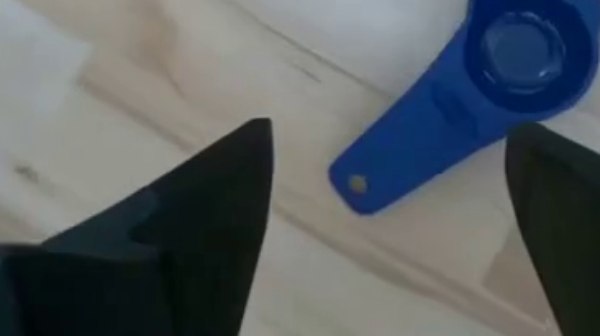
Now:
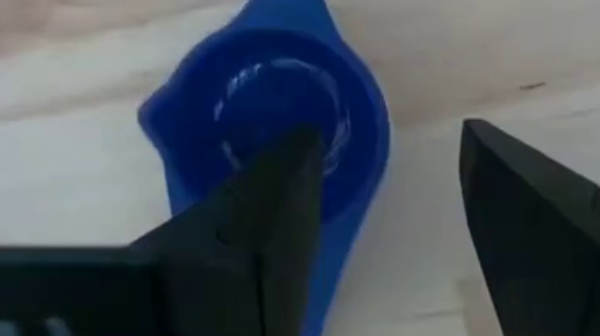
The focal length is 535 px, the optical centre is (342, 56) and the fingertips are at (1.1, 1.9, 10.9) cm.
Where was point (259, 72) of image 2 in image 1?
[535, 20]
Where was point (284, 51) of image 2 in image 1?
[556, 20]
